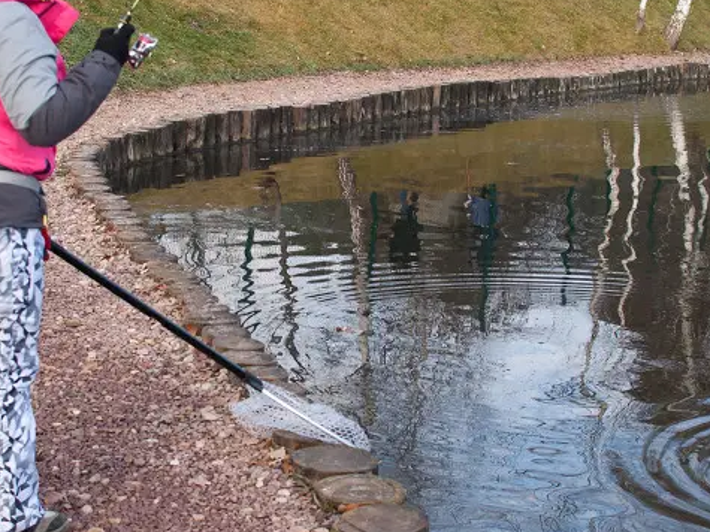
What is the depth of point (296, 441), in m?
5.152
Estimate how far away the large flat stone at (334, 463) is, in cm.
496.1
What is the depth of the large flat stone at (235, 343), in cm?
631.6
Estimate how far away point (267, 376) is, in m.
6.008
